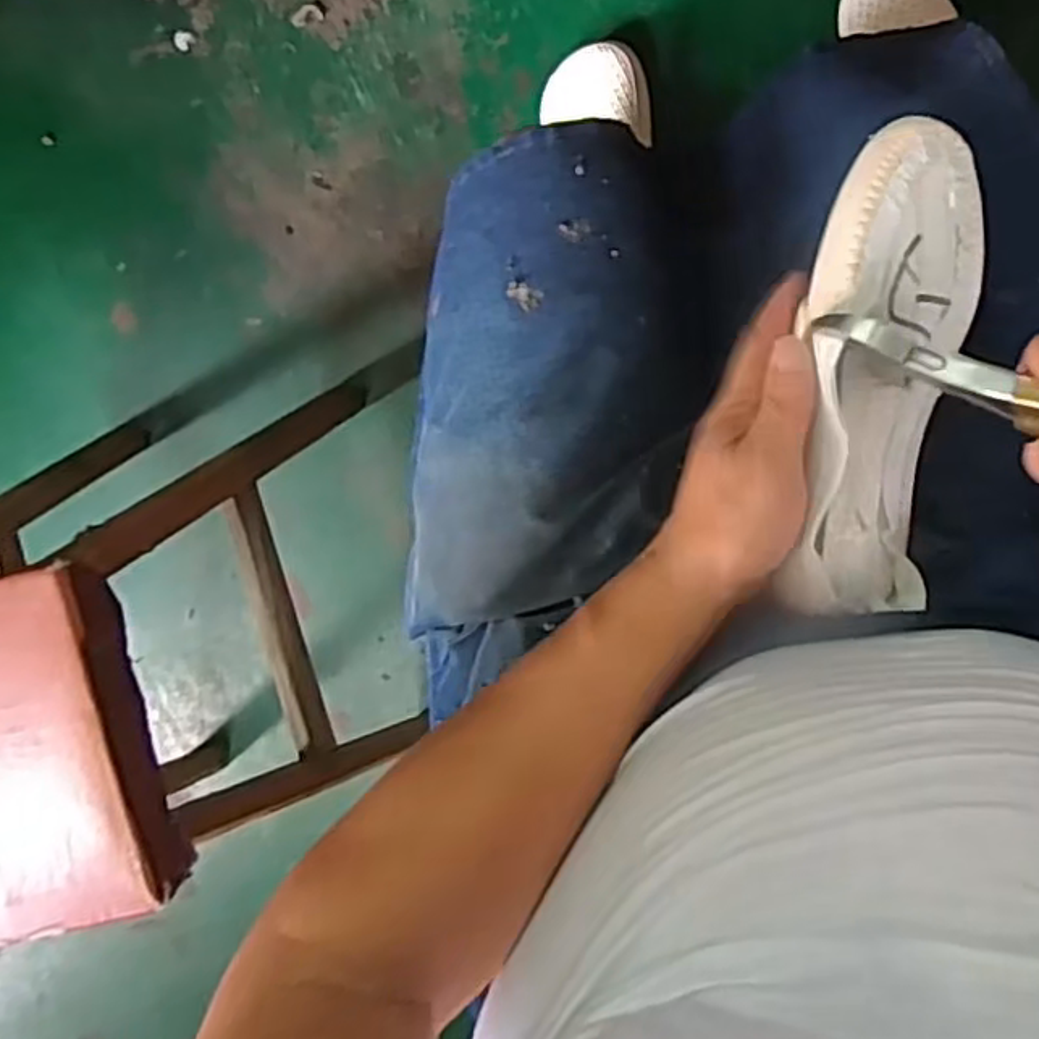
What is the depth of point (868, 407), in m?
0.395
